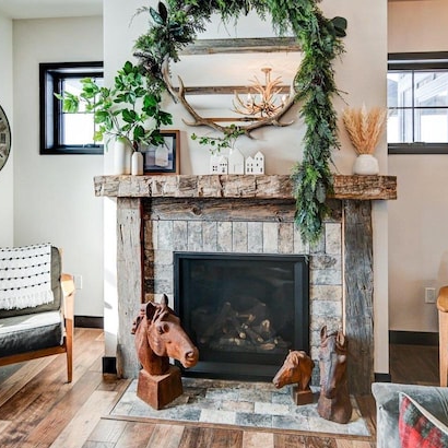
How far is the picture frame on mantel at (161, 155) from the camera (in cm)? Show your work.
Endpoints: (162, 129), (162, 174)
True size: about 29.8 cm
Size in the image = 174 - 129 = 45 px
Focal length: about 380 px
Distance = focal length * true size / size in the image = 380 * 29.8 / 45 = 251.6 cm
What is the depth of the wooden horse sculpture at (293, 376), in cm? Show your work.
Endpoints: (297, 350), (297, 405)
True size: about 32.8 cm
Size in the image = 405 - 350 = 55 px
Distance = focal length * true size / size in the image = 380 * 32.8 / 55 = 226.6 cm
